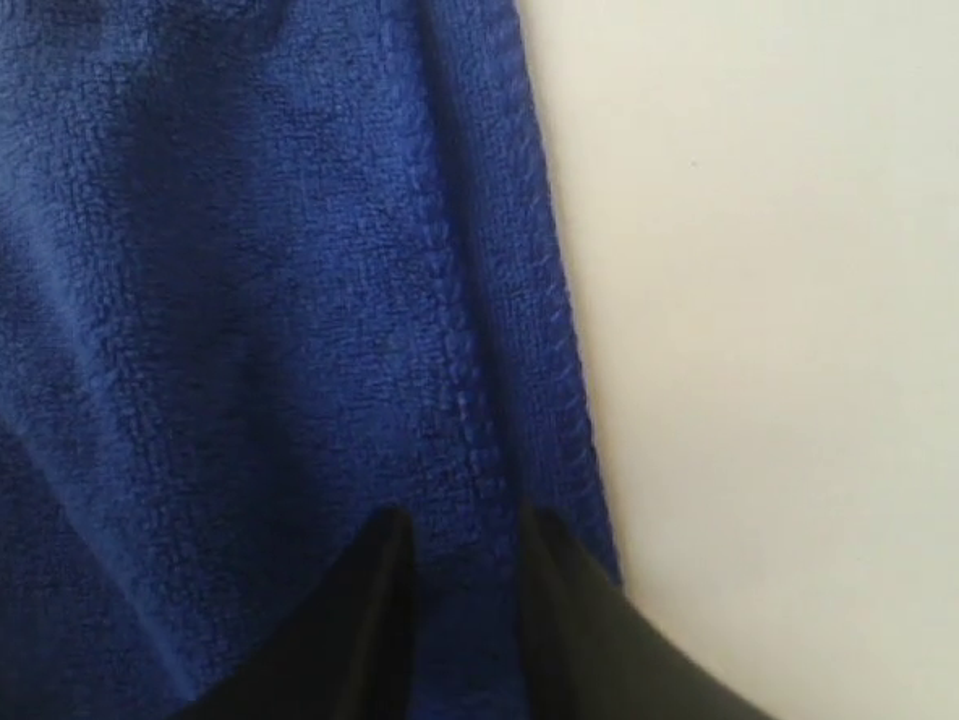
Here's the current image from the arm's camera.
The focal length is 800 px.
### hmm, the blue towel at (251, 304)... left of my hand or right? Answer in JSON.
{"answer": "left"}

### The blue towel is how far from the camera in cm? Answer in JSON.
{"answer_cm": 13.6}

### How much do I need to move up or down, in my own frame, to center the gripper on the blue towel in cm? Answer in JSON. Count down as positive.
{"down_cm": -3.2}

